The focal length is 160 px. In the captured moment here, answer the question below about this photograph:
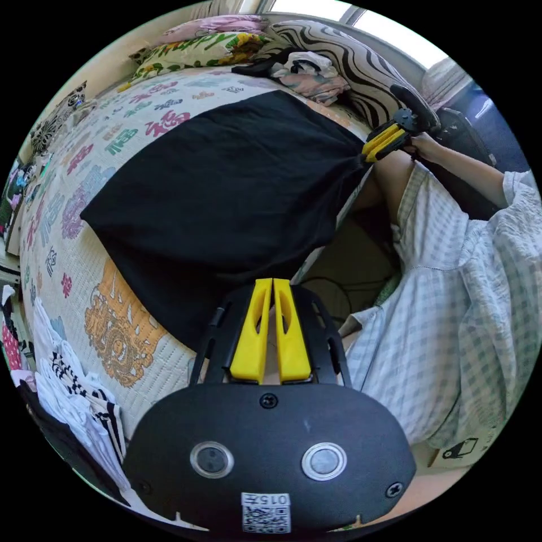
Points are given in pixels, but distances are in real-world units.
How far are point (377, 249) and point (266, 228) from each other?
1.13m

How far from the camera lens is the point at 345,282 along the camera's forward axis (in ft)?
3.05

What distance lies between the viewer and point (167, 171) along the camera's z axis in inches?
8.92

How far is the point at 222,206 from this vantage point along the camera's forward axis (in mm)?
242

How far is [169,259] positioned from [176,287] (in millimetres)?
45

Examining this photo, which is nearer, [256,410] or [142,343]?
[256,410]

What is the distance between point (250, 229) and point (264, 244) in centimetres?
3.3

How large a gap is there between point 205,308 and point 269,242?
5.58 inches

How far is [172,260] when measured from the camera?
0.22 meters

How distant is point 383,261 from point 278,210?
3.693ft

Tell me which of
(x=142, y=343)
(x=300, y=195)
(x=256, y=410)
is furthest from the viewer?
(x=300, y=195)

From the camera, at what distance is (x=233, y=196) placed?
0.25 metres

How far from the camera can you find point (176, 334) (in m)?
0.20

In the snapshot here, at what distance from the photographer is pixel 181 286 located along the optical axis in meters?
0.22

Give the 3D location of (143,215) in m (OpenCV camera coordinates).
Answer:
(-0.229, -0.107, 0.211)

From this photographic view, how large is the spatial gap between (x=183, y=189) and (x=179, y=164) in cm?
7.0

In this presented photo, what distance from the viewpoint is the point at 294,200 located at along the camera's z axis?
271 mm

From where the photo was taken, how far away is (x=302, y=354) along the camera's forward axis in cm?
6.8

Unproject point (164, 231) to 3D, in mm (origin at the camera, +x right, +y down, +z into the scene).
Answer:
(-178, -74, 217)

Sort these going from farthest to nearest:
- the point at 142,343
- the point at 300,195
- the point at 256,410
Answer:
1. the point at 300,195
2. the point at 142,343
3. the point at 256,410

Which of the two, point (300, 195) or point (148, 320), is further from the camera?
point (300, 195)

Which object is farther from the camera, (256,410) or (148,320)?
(148,320)

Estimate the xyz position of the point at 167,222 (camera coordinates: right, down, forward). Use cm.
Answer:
(-17.6, -9.0, 22.1)
